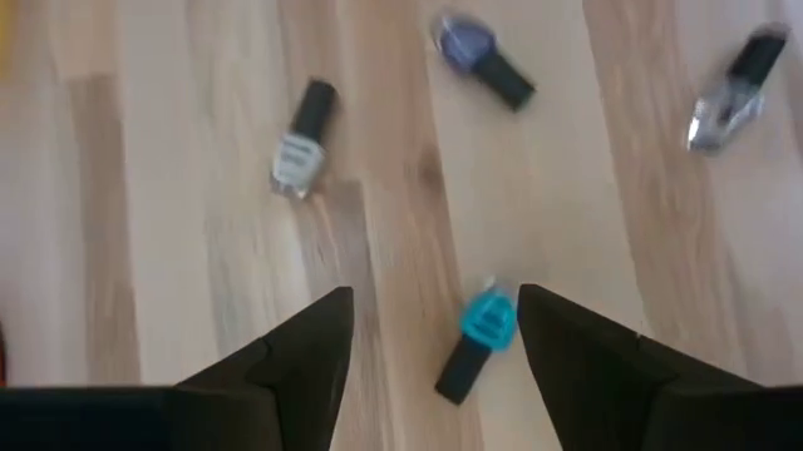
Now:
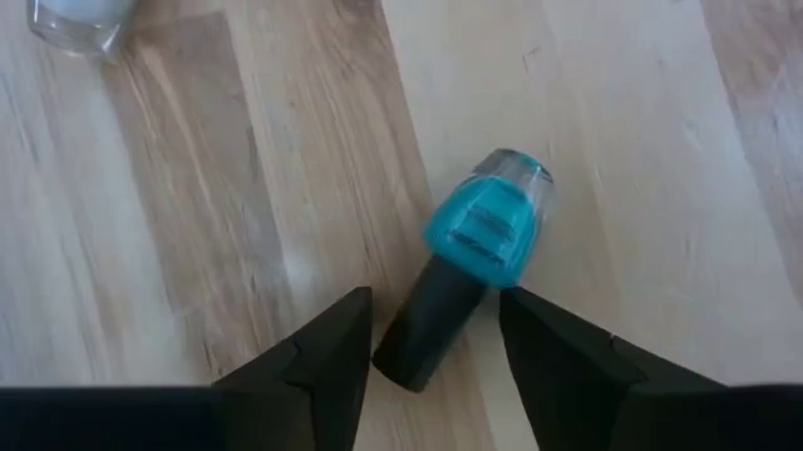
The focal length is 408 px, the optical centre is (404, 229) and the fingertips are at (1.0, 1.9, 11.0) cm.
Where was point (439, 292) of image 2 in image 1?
[467, 354]
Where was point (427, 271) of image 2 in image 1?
[460, 342]
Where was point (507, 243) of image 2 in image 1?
[501, 329]
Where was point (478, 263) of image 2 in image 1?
[486, 341]
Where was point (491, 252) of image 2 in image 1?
[493, 333]
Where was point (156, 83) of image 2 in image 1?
[321, 215]
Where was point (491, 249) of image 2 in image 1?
[493, 332]
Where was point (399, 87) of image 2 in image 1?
[450, 233]
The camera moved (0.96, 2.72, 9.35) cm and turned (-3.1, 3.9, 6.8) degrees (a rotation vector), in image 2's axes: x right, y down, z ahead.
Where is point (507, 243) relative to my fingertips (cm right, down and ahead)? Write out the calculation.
Match in image 1: (501, 329)
Lens distortion: small
Corrected for the turn = (501, 329) rotated by (3.1, -3.9, -6.8) degrees = (481, 294)
Disparity in y = 294 − 243 = 51 px
Pixels from centre = 294 − 229 = 65 px
Depth = (focal length × move down − pixels from centre × move ahead) / disparity = (408 × 2.72 − 65 × 9.35) / 51 = (1109.76 − 607.75) / 51 = 502.01 / 51 = 9.8 cm
Right of the camera = (x − centre x) × depth / focal length = (507 − 404) × 9.8 / 408 = 2.5 cm
Down from the camera = (y − centre y) × depth / focal length = (243 − 229) × 9.8 / 408 = 0.3 cm
Offset = (right, down, depth) − fingertips = (2.5, 0.3, 9.8) − (1.0, 1.9, 11.0) = (1.5, -1.6, -1.2) cm
Would closing now pinch that exact spot? no
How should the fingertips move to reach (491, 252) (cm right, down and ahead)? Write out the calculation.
Match in image 1: (493, 333)
Lens distortion: small
Corrected for the turn = (493, 333) rotated by (3.1, -3.9, -6.8) degrees = (474, 299)
Disparity in y = 299 − 252 = 47 px
Pixels from centre = 299 − 229 = 70 px
Depth = (focal length × move down − pixels from centre × move ahead) / disparity = (408 × 2.72 − 70 × 9.35) / 47 = (1109.76 − 654.5) / 47 = 455.26 / 47 = 9.7 cm
Right of the camera = (x − centre x) × depth / focal length = (491 − 404) × 9.7 / 408 = 2.1 cm
Down from the camera = (y − centre y) × depth / focal length = (252 − 229) × 9.7 / 408 = 0.5 cm
Offset = (right, down, depth) − fingertips = (2.1, 0.5, 9.7) − (1.0, 1.9, 11.0) = (1.1, -1.4, -1.3) cm
Would closing now pinch that exact spot? maybe
